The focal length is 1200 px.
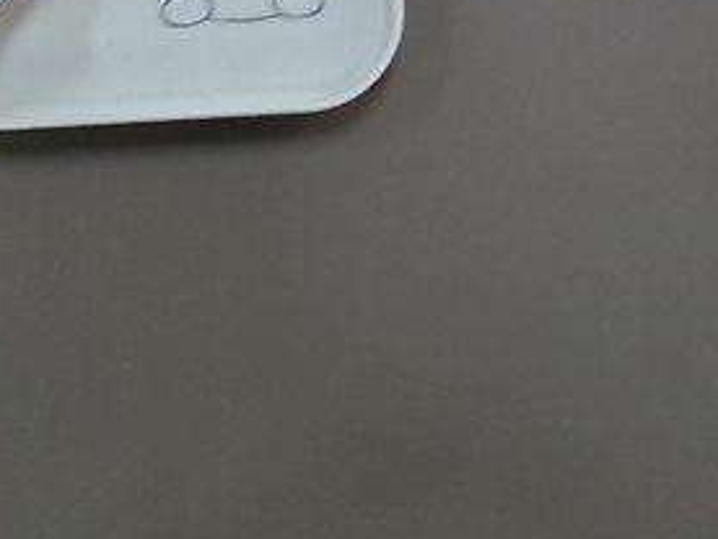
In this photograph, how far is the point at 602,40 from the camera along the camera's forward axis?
41.4 cm

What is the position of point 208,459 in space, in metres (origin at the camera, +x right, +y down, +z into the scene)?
(-0.054, 0.068, 0.430)

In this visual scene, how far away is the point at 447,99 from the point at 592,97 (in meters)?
0.05

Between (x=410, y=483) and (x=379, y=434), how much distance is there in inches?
0.79

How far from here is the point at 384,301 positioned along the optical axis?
42.3 cm

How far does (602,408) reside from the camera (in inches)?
16.28

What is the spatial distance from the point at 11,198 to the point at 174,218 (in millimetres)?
62

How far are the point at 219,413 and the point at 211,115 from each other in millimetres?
106

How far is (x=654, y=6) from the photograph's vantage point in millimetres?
412

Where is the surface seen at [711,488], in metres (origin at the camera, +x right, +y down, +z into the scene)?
(0.119, 0.074, 0.409)

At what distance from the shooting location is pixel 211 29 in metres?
0.43

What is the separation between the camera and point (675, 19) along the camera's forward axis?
0.41 meters

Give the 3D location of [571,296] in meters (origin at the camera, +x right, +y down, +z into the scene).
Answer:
(0.073, 0.009, 0.415)

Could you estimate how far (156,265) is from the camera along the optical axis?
433 millimetres

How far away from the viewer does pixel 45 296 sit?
438 mm

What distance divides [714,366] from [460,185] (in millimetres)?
106

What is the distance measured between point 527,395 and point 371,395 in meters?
0.05

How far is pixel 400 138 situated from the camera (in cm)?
42.2
